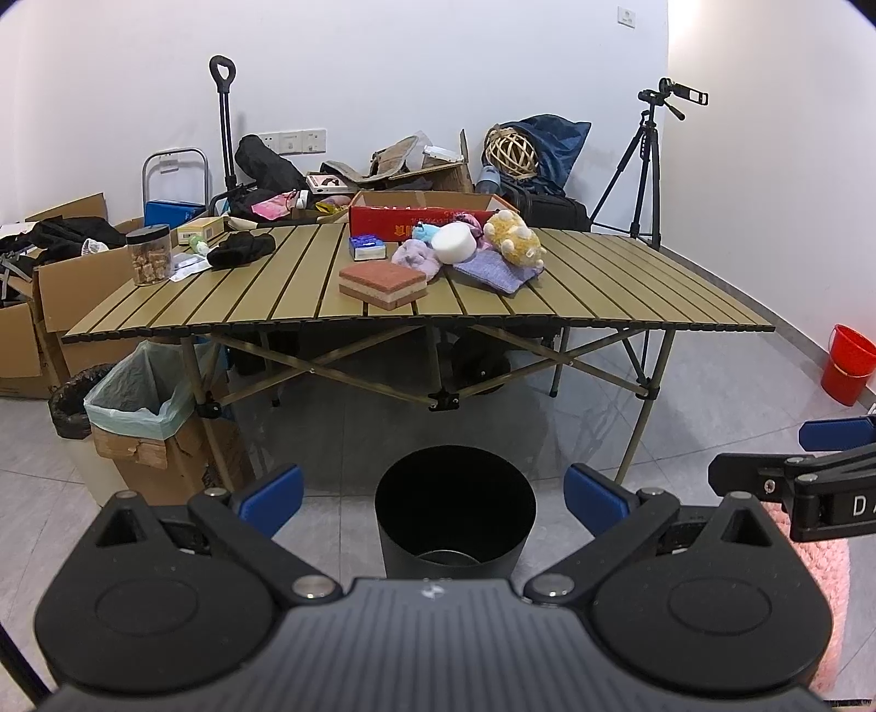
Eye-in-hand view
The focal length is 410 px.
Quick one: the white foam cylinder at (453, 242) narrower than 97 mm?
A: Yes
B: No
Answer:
A
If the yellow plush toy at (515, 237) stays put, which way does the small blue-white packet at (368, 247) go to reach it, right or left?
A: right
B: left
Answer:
A
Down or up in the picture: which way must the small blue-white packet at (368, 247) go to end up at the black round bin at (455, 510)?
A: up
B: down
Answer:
B
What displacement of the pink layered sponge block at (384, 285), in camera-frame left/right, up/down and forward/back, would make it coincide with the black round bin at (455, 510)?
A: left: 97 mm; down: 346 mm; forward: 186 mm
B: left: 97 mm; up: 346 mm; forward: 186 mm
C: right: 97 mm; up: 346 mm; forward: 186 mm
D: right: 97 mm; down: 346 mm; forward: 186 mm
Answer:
D
